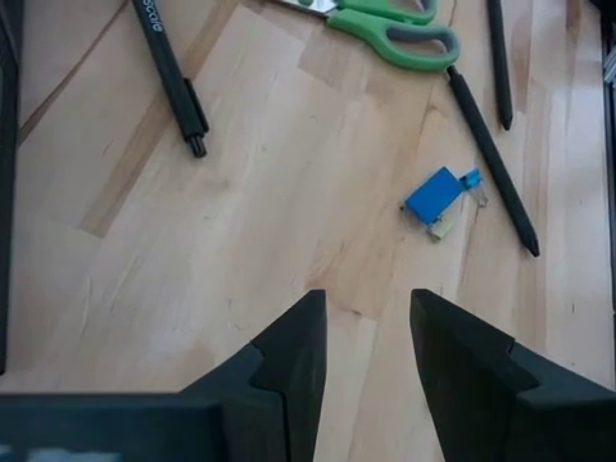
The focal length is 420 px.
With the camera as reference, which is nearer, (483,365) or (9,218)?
(483,365)

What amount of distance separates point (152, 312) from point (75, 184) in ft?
0.203

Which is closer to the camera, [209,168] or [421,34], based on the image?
[209,168]

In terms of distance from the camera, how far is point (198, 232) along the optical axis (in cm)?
19.0

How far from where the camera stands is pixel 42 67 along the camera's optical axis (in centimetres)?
18.6

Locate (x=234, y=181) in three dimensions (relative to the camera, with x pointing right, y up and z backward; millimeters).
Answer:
(-35, 24, -204)

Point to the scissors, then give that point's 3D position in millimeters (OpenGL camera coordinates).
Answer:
[393, 30], at (57, 134, -275)

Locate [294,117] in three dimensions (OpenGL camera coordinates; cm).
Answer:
(-0.7, 6.2, -23.0)

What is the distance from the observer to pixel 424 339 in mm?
92

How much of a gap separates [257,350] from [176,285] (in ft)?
0.382

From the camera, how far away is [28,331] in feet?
0.506

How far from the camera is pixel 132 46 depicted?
20.6 centimetres

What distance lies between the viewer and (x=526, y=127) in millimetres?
314

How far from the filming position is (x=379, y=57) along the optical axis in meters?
0.273

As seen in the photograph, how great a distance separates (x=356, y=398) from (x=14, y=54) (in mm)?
209

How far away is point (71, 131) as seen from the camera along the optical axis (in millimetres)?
182

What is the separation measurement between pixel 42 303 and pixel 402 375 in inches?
6.31

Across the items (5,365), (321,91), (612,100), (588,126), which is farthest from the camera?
(612,100)
